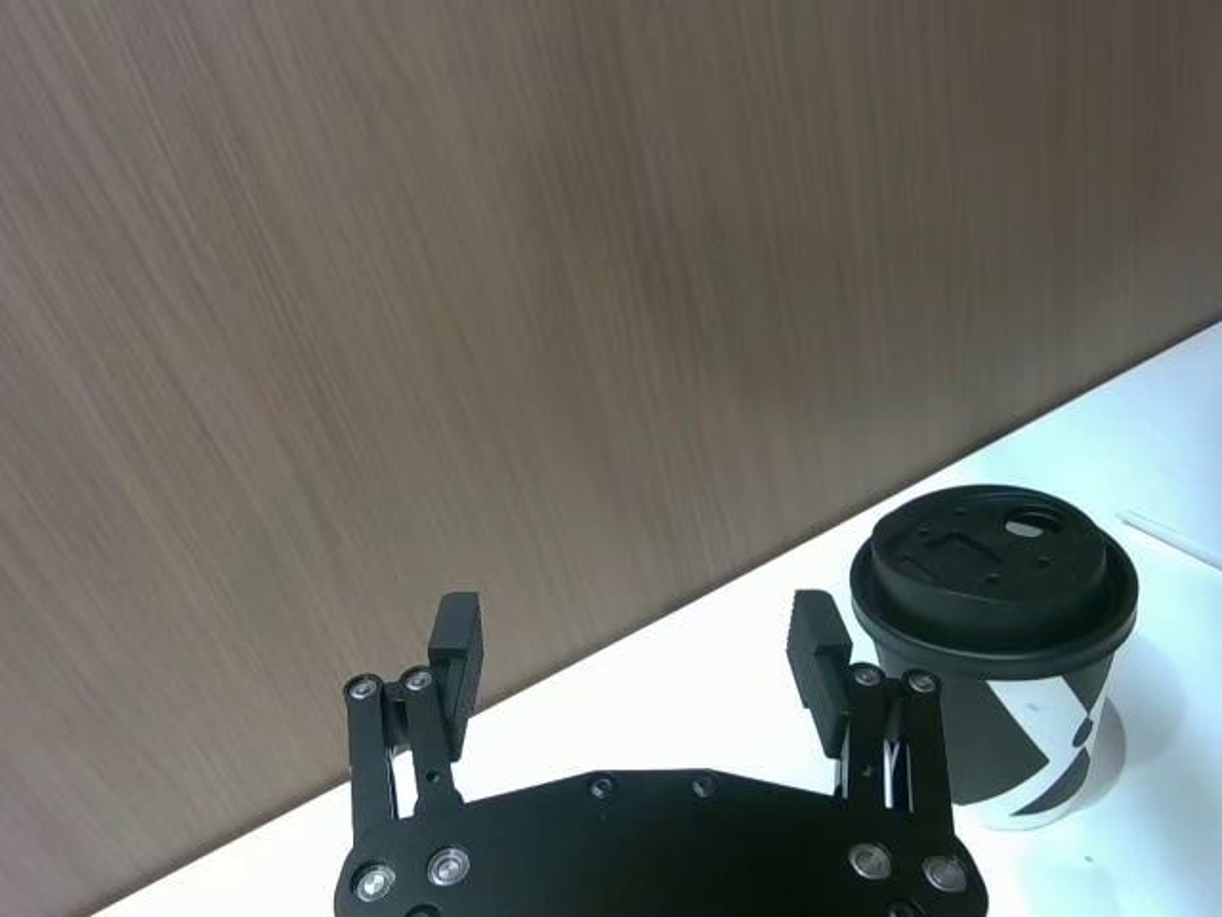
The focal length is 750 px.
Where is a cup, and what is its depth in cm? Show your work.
Pixel: (990, 587)
Edges: (940, 492), (1089, 767)
Size in the image = sqrt((1089 - 940)^2 + (767 - 492)^2) = 313 px
Actual size ≈ 10.7 cm
Distance from the camera = focal length * actual size / size in the image = 750 * 10.7 / 313 = 25.6 cm
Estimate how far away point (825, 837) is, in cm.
11.4
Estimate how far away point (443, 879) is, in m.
0.11
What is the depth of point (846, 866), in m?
0.11
